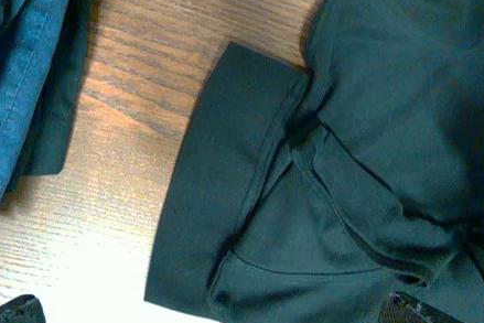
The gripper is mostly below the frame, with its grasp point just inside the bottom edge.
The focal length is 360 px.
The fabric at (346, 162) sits 23.0 cm from the gripper's fingertips.
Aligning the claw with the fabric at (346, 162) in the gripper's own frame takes 10.8 cm right and 3.9 cm down.
